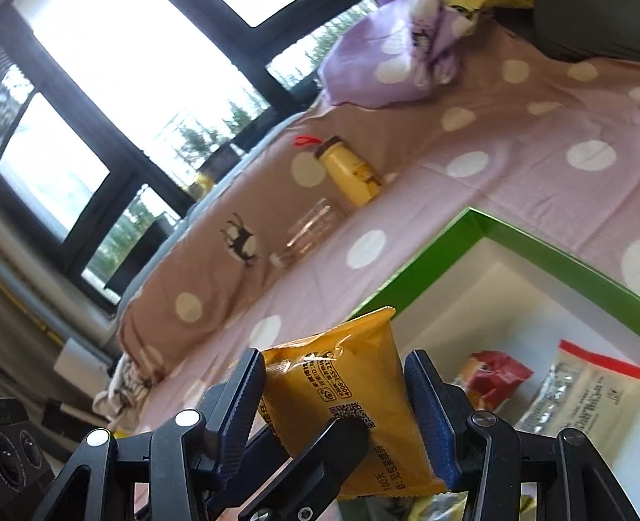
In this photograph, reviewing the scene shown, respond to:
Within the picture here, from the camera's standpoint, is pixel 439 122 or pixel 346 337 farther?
pixel 439 122

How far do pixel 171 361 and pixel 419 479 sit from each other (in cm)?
77.2

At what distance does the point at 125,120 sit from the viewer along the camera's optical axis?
1097 mm

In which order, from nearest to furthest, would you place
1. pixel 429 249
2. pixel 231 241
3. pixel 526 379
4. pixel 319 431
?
pixel 319 431 → pixel 526 379 → pixel 429 249 → pixel 231 241

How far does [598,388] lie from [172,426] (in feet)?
0.731

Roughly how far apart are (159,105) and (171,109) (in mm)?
60

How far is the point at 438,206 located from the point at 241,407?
390 millimetres

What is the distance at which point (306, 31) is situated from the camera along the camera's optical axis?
108.6 cm

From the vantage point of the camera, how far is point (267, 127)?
1.265 m

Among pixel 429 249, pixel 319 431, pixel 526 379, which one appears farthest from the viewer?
pixel 429 249

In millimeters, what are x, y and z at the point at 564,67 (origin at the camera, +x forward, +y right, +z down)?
(422, 486, -400)

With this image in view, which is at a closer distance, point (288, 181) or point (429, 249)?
point (429, 249)

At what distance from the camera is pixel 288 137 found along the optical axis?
637 mm

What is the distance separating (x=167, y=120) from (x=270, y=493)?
56.59 inches

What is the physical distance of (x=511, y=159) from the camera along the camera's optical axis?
370 mm

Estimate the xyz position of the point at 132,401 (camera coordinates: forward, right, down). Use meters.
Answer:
(0.701, -0.509, 0.370)

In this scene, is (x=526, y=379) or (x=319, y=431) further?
(x=526, y=379)

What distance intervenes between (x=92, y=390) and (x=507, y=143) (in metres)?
1.529

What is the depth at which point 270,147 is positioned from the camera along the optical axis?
657 mm

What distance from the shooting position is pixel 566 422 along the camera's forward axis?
0.134 meters

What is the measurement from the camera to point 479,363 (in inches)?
8.09

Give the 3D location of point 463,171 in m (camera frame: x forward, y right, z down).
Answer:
(0.429, 0.209, -0.133)

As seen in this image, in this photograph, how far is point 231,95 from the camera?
1.201 m
